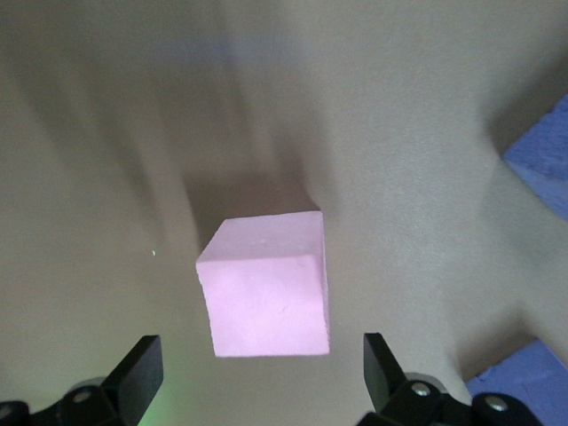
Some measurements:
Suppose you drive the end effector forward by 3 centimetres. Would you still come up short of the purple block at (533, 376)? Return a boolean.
true
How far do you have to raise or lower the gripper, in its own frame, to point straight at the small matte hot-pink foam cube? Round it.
4 centimetres up
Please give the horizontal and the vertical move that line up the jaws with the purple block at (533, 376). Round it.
17 centimetres right; 5 centimetres down
